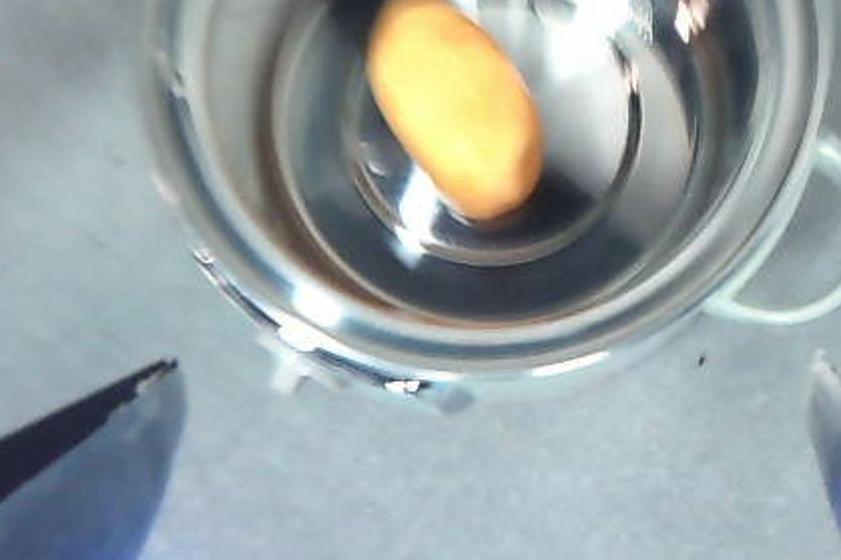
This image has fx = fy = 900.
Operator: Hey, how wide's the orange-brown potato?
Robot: about 5.3 cm
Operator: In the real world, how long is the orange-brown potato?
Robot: about 9.5 cm
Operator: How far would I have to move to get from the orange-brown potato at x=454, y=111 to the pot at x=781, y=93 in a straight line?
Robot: about 11.8 cm
